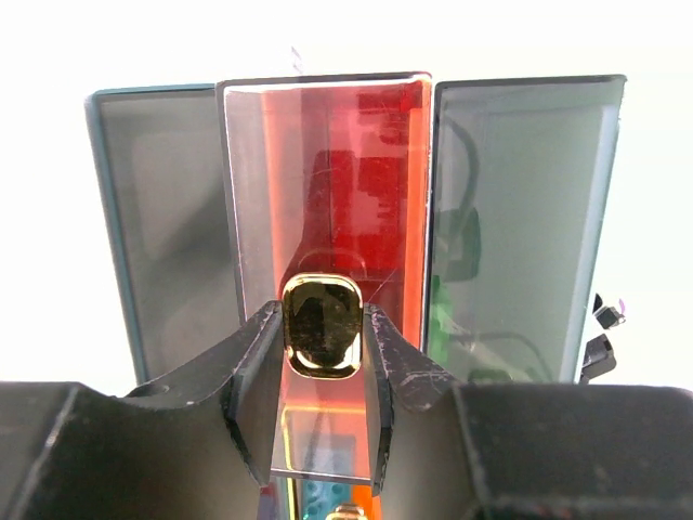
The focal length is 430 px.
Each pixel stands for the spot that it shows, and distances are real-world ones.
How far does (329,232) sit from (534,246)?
0.107 meters

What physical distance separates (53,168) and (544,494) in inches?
8.19

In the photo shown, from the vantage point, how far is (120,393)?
6.9 cm

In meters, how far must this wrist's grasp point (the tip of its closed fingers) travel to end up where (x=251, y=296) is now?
0.026

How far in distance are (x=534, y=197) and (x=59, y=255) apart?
20.8 cm

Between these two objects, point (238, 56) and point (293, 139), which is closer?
point (293, 139)

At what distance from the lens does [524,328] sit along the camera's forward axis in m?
0.207

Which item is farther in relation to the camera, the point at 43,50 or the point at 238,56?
the point at 238,56

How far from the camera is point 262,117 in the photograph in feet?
0.417

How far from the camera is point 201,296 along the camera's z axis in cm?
22.2

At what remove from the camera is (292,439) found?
17.6cm

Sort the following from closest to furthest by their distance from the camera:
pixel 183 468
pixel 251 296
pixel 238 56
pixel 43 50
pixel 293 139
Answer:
pixel 183 468 < pixel 293 139 < pixel 251 296 < pixel 43 50 < pixel 238 56

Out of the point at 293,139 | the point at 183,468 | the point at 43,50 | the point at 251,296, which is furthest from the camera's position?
the point at 43,50

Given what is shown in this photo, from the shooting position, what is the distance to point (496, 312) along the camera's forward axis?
0.205 metres

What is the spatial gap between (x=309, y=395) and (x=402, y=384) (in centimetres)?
9.2

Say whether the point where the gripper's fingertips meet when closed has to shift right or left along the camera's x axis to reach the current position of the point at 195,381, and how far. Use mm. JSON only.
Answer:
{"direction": "left", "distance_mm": 21}

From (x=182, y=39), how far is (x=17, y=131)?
16.4 centimetres

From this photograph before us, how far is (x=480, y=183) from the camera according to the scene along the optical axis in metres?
0.187

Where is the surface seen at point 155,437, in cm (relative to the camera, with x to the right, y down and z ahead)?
(-2.4, 2.2, 5.5)

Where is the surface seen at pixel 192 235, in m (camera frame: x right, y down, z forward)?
(-0.073, -0.014, 0.211)

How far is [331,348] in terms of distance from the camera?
13.9 centimetres

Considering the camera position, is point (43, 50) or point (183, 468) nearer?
point (183, 468)

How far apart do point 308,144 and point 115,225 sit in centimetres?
13.5

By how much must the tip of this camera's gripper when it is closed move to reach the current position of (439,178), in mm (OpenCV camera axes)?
(50, -55, 38)

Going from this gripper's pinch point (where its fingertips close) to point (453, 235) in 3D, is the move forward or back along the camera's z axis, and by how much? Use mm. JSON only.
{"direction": "forward", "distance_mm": 46}

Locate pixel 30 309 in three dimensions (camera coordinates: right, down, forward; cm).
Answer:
(-12.3, 1.8, 16.8)

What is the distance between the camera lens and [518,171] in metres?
0.184
